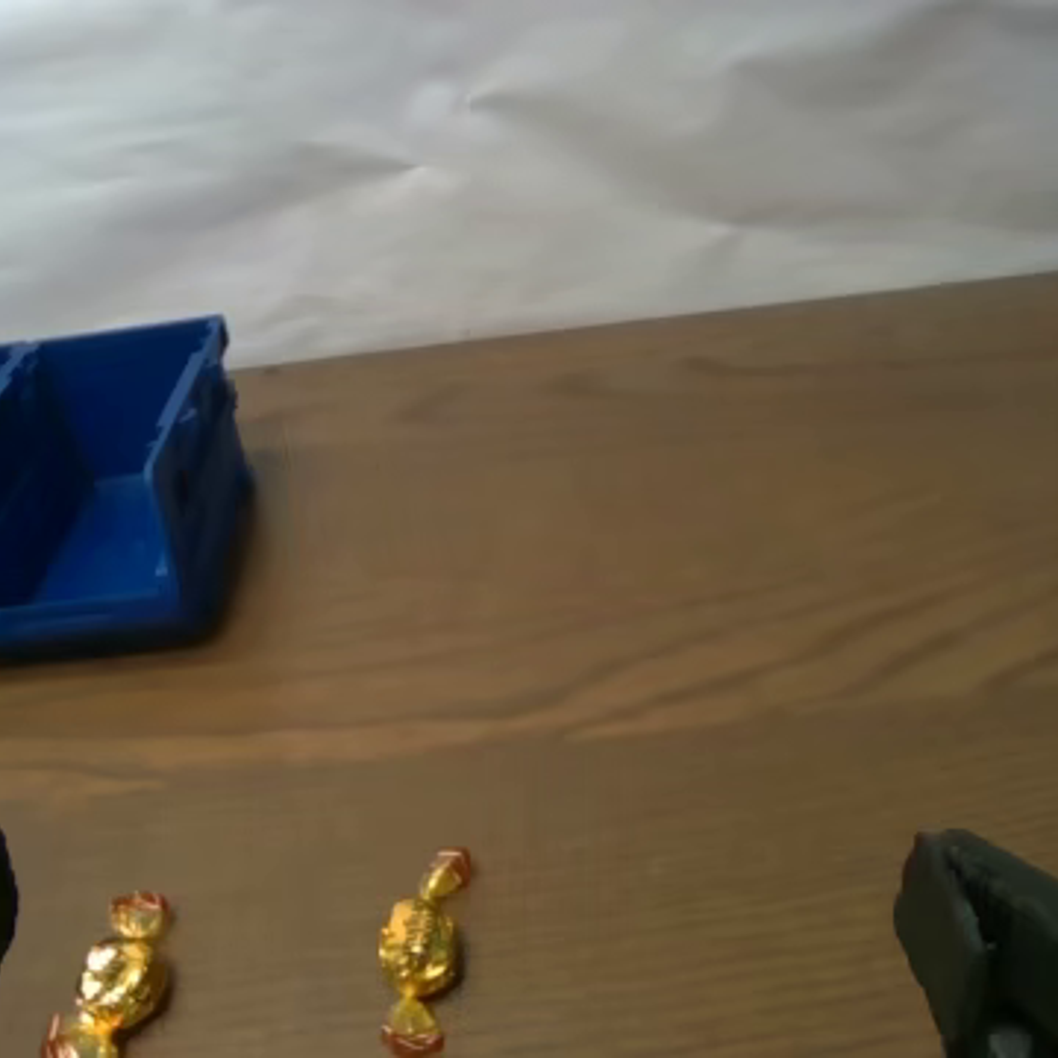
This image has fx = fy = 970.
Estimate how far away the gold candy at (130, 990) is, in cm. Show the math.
Physical size ~ 2.2 cm
Endpoints: (87, 969), (158, 1005)
Apparent size = sqrt((158 - 87)**2 + (1005 - 969)**2) = 80 px
Distance = focal length * physical size / apparent size = 970 * 2.2 / 80 = 26.7 cm
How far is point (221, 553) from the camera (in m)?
0.414
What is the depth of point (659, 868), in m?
0.280
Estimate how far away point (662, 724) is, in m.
0.325
